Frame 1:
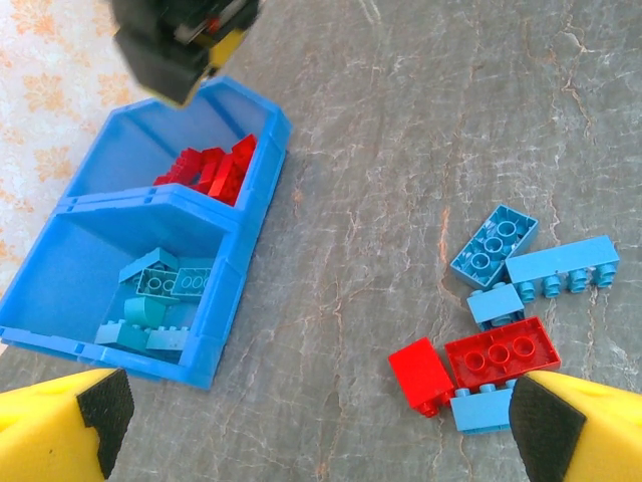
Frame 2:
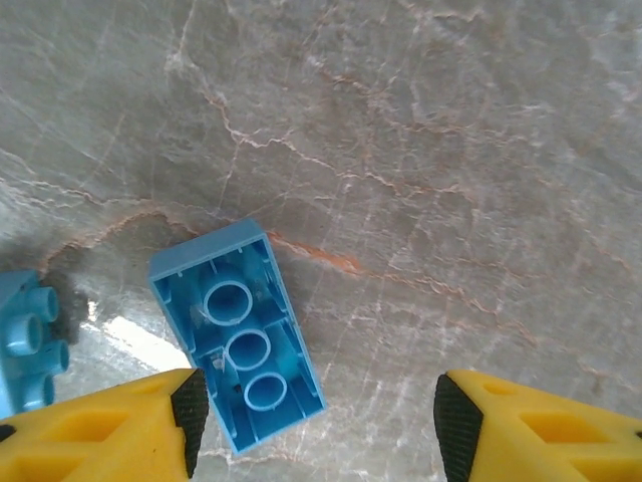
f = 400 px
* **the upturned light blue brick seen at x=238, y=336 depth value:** 114 millimetres.
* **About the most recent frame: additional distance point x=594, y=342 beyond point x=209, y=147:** 92 millimetres.
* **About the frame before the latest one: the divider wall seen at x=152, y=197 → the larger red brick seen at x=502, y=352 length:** 321 millimetres.
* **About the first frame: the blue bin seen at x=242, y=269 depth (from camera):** 388 millimetres.
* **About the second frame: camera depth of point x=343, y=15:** 117 millimetres.
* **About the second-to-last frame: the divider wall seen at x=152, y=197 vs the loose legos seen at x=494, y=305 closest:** The loose legos.
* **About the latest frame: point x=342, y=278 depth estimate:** 143 millimetres.
